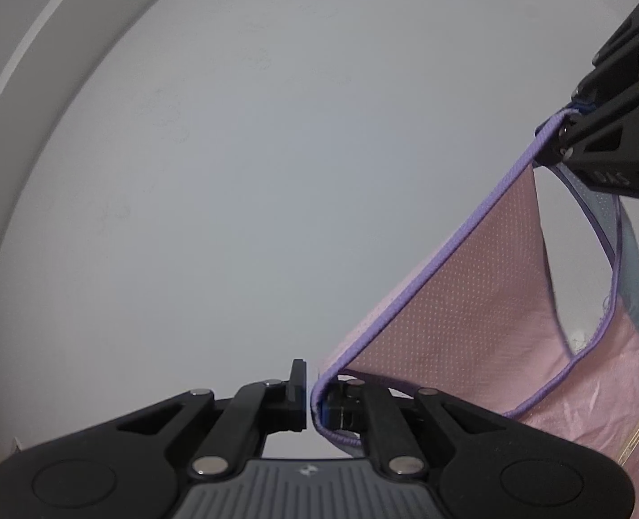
Which one is closer to the lens, the point at (212, 381) or the point at (354, 387), in this image? point at (354, 387)
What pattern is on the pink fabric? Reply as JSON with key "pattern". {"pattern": "small dots"}
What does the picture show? Black grippers hold a piece of pink fabric with purple trim against a plain pale grey-white background.
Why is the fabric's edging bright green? It isn't green; it's purple.
Judging from the image, how far is the point at (212, 381) from the point at (265, 167), in mm? Just the number. 398
